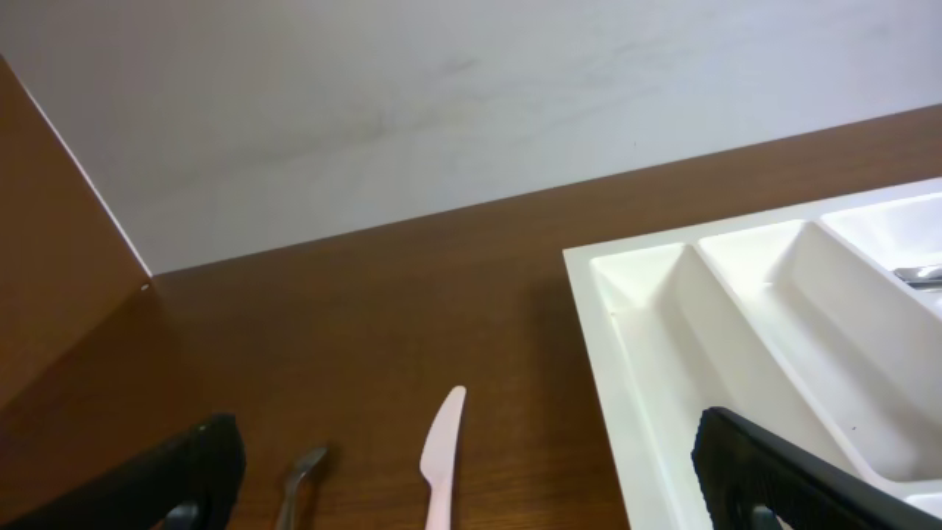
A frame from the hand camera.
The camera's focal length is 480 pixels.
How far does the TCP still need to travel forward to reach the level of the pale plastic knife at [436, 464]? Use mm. Along the gripper's pointing direction, the pale plastic knife at [436, 464] lies ahead of the fingertips by 137 millimetres.
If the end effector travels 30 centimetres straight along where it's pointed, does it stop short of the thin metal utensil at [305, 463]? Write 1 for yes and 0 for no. 0
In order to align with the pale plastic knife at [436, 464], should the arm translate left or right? Relative to the gripper, the pale plastic knife at [436, 464] is on the left.
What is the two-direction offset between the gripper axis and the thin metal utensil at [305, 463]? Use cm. To line the gripper up with the thin metal utensil at [305, 463] in its own frame, it should move 10.8 centimetres left and 17.8 centimetres down.
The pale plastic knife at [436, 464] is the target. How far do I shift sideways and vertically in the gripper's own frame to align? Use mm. The in-plane displacement from the gripper axis to the pale plastic knife at [436, 464] amounts to 22 millimetres left and 164 millimetres down.
